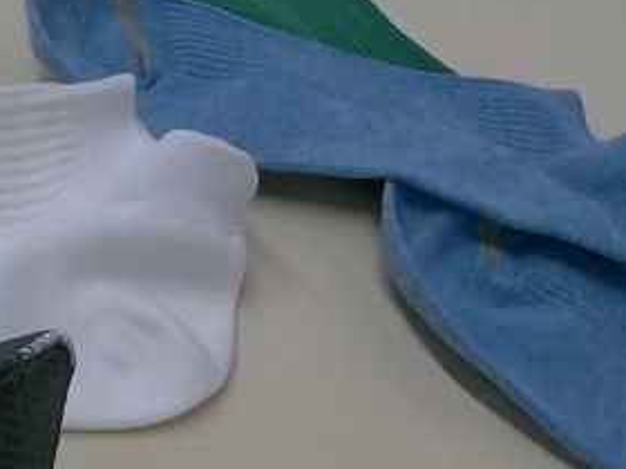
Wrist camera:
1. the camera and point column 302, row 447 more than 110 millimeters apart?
yes
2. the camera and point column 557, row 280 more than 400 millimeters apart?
no
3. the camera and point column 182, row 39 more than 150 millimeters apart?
yes
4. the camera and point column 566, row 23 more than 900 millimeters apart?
no
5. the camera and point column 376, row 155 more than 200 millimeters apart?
yes
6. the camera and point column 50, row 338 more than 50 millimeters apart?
yes
